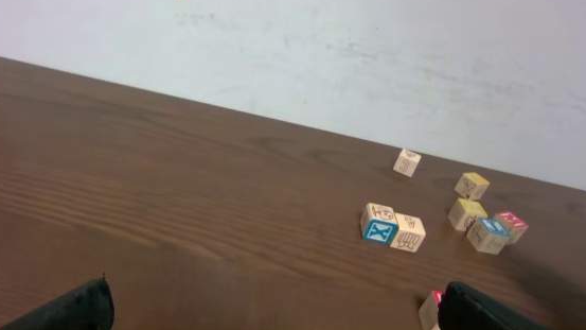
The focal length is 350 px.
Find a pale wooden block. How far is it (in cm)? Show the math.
Location: (409, 238)
Endpoints: (405, 249), (412, 217)
Size in the image = √((412 - 405)² + (249 - 217)²) = 33 px
Real size ≈ 3.6 cm
Distance from the camera = focal length · real size / size in the image = 350 · 3.6 / 33 = 38.2 cm
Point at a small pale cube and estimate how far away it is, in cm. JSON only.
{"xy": [473, 185], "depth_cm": 50.4}
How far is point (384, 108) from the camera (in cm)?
58.9
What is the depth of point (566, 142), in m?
0.597
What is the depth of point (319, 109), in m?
0.598
